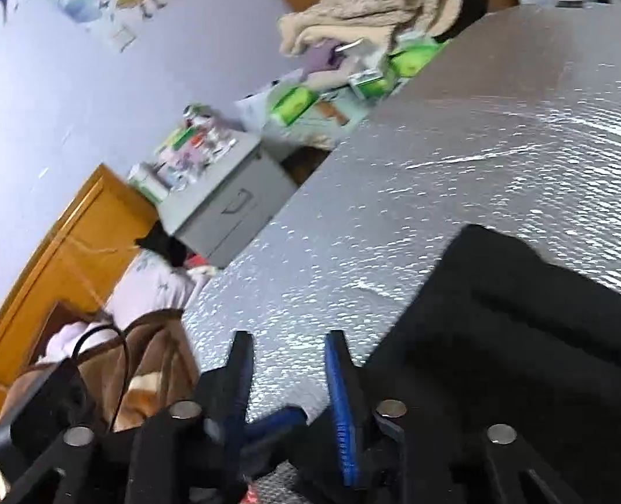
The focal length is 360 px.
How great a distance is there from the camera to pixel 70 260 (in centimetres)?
116.0

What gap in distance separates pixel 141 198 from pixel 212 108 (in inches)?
18.93

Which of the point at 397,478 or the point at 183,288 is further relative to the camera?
the point at 183,288

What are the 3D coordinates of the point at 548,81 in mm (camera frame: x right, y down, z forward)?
(268, -187, 300)

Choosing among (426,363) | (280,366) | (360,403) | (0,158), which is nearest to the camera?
(360,403)

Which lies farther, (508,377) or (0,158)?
(0,158)

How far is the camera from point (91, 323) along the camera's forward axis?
3.533 feet

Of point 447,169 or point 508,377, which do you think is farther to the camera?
point 447,169

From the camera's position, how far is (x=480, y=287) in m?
0.213

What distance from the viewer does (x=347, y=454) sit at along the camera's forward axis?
7.4 centimetres

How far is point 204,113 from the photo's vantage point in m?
1.311

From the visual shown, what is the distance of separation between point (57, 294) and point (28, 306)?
0.506 feet

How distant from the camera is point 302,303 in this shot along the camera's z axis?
13.22 inches

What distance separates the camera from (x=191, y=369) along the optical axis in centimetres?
83.0

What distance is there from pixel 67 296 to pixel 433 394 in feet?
4.686

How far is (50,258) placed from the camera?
1123 millimetres

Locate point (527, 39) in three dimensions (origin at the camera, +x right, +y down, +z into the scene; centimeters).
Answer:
(30.4, -29.0, 36.4)

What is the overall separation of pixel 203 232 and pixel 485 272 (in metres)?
0.975

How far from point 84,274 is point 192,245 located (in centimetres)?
53.5

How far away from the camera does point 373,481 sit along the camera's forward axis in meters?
0.069

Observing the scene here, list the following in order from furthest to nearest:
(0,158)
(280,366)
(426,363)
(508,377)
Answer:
(0,158) > (280,366) > (426,363) > (508,377)

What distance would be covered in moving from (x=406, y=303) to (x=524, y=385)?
12.0 cm

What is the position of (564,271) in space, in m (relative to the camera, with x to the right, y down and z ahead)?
(0.152, 0.012, 0.175)
